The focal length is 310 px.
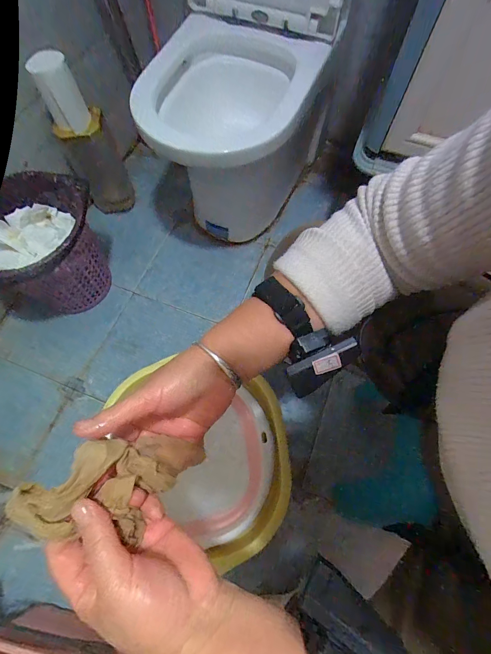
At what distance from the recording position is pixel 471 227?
0.662 feet

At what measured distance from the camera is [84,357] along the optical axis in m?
0.81

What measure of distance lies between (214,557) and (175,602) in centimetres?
32.5

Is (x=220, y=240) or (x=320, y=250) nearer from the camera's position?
(x=320, y=250)

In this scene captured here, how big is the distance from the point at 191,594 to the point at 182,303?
2.353 feet

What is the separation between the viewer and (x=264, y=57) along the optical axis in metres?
0.72

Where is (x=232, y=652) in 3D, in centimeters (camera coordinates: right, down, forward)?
(-0.8, 20.4, 19.4)

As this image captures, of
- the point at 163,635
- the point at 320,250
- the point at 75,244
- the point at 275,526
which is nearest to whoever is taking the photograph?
the point at 163,635

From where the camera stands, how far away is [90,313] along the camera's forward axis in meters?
0.86

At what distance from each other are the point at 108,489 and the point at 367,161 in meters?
0.74

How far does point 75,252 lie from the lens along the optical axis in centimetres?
68.8

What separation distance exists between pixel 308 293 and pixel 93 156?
87.3 cm

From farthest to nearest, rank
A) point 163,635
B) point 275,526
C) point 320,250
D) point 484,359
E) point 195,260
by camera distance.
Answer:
point 195,260 > point 275,526 > point 320,250 > point 484,359 > point 163,635

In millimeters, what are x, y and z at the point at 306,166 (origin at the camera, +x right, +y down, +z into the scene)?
(197, -519, 1004)

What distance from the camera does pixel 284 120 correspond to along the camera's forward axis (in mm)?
862

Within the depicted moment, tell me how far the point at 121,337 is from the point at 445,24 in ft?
2.83

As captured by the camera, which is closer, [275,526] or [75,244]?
[275,526]

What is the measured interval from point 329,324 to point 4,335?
90.9 centimetres

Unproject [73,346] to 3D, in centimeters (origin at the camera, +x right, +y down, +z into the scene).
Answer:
(-45.6, 5.2, 82.1)

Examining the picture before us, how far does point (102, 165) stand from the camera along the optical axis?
877 millimetres

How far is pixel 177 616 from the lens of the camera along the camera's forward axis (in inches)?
7.76

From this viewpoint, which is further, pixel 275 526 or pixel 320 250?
pixel 275 526

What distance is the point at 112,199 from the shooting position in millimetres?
959
